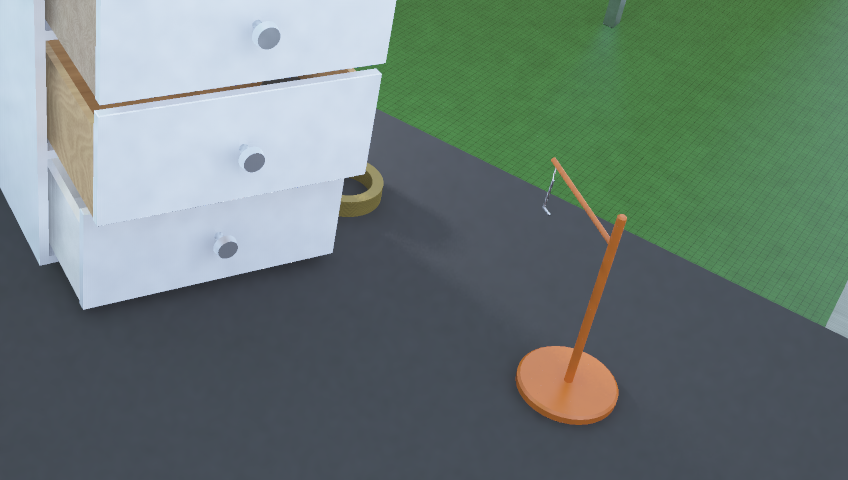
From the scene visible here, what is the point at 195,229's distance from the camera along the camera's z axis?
4.584 ft

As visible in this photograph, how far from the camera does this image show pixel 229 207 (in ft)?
4.604

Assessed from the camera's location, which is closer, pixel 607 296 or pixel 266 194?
pixel 266 194

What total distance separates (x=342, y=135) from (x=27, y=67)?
13.31 inches

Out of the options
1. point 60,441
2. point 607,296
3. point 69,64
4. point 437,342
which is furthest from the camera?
point 607,296

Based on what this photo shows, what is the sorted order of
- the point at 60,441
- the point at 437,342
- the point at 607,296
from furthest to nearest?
the point at 607,296
the point at 437,342
the point at 60,441

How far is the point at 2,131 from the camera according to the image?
1.476 meters

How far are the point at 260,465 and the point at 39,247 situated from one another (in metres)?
0.387

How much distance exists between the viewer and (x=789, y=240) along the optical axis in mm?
3387

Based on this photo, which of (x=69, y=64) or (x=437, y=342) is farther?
(x=437, y=342)

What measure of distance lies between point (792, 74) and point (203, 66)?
330.8 cm

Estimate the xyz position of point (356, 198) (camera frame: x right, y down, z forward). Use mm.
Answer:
(-87, -53, 1615)

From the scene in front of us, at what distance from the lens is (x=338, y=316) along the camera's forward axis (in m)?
1.466

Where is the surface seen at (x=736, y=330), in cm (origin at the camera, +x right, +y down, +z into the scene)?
(39.2, 11.3, 157.1)

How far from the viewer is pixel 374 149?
1754 millimetres

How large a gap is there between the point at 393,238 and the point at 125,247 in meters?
0.373

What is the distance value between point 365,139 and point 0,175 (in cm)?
47.7

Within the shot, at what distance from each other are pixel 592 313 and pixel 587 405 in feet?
0.369

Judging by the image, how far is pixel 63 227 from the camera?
4.574ft

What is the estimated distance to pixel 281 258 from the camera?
1.496 metres

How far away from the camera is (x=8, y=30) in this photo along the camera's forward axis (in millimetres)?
1354

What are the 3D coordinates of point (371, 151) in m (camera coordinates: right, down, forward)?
(-0.073, -0.124, 1.749)

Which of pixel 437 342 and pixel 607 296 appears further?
pixel 607 296
